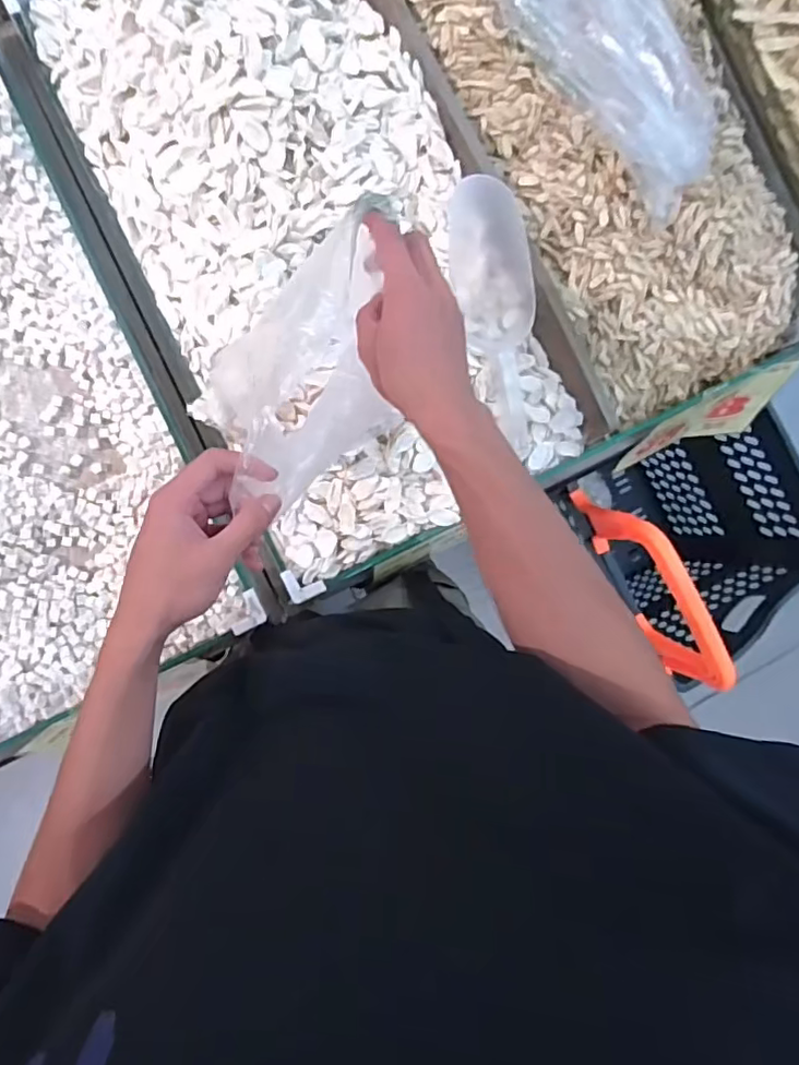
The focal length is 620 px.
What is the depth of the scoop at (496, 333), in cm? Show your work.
Endpoints: (475, 174), (523, 457)
True size: about 32.2 cm
Apparent size = sqrt((523 - 475)^2 + (457 - 174)^2) = 287 px
Distance from the camera = focal length * true size / apparent size = 620 * 32.2 / 287 = 69.6 cm
